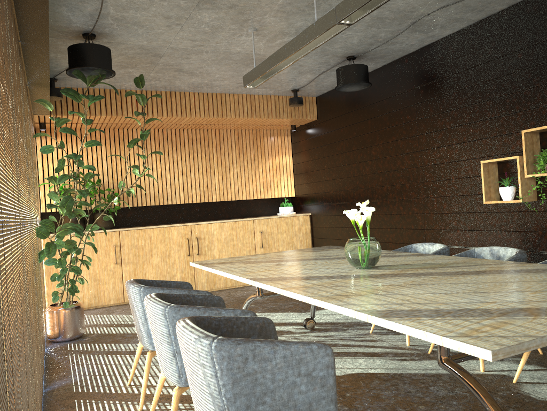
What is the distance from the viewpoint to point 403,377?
12.8 feet

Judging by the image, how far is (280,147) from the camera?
9.99 meters

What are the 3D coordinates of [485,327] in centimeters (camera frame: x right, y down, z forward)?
(86, 49, 191)

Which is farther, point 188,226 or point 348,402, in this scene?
point 188,226

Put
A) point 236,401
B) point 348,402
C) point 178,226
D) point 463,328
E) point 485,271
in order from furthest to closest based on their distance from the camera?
point 178,226 > point 348,402 > point 485,271 > point 236,401 > point 463,328

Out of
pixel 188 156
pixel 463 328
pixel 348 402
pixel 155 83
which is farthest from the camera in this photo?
pixel 188 156

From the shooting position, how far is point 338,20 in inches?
147

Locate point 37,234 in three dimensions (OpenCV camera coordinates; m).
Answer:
(-2.62, 0.32, 5.26)

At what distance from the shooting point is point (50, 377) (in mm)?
4506

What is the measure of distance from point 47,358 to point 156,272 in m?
3.16

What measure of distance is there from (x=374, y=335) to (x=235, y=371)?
342 centimetres

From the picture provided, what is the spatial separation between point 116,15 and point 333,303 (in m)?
3.80

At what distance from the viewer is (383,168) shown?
7382 mm

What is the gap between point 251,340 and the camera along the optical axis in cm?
209

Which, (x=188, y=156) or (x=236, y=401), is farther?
(x=188, y=156)

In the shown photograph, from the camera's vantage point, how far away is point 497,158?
18.1 feet

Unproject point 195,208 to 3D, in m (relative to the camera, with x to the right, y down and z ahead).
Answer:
(-1.55, 0.07, 9.37)

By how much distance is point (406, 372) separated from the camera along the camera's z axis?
3998mm

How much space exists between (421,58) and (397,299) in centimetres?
488

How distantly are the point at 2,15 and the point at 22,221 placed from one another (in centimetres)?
117

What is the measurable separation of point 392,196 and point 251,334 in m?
5.01

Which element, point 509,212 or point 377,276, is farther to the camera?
point 509,212

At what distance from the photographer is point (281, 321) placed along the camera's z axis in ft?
19.8
